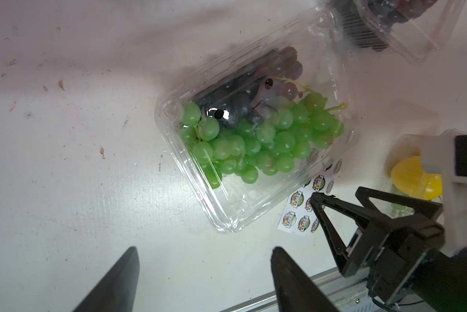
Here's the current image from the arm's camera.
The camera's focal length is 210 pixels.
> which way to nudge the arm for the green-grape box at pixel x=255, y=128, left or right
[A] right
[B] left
[A] right
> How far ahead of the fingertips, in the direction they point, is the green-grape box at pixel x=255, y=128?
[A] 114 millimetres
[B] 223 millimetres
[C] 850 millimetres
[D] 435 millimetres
[A] 114 millimetres
